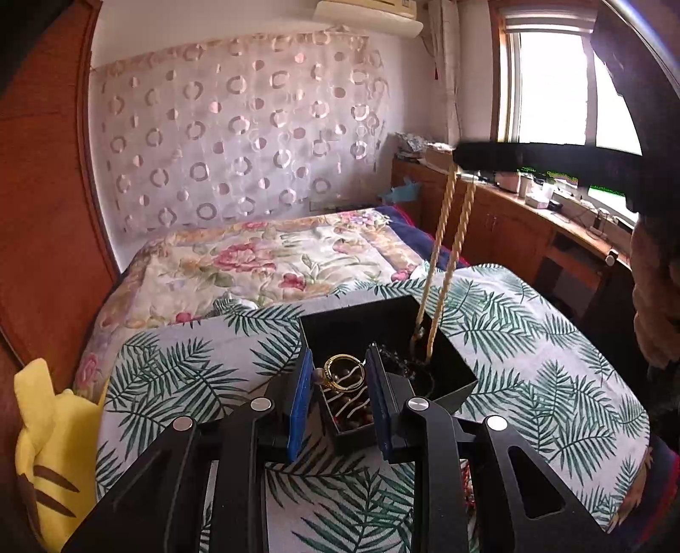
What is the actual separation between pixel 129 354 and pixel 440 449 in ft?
1.230

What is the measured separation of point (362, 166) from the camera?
2.010 meters

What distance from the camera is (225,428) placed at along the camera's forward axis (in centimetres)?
6.5

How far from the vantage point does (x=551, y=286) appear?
1246 millimetres

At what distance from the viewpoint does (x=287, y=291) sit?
33.52 inches

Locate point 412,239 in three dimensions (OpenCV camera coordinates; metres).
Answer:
(0.354, -0.245, 1.221)

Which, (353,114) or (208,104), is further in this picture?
(353,114)

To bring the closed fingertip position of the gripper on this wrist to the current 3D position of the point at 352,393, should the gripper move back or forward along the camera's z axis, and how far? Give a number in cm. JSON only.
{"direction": "forward", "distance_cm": 9.4}

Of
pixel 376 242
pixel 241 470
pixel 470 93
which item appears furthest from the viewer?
pixel 470 93

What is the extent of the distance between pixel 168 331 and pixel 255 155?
5.899ft

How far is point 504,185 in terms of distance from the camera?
1373mm

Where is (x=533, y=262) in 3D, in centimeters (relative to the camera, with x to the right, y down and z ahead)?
(104.3, -14.8, 111.8)

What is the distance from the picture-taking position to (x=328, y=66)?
1452 mm

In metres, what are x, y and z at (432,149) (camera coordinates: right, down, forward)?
(0.682, -1.021, 1.630)

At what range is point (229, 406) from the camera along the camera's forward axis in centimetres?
22.7

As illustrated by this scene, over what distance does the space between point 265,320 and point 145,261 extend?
39.72 inches

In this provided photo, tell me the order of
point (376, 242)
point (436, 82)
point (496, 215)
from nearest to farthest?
1. point (376, 242)
2. point (496, 215)
3. point (436, 82)

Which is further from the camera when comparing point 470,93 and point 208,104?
point 470,93

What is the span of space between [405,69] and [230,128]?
1.551 m

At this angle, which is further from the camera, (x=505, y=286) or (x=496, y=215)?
(x=496, y=215)

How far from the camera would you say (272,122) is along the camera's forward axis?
160.1cm

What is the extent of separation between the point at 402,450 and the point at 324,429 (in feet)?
0.571

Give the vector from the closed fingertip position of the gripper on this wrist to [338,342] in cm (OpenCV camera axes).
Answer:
(0.0, 2.1, 14.7)

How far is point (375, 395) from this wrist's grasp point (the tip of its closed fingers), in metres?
0.043

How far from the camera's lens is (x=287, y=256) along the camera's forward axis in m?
1.064

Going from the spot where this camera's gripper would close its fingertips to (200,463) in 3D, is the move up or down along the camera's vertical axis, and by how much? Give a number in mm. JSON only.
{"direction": "down", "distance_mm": 16}

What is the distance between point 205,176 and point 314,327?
6.231ft
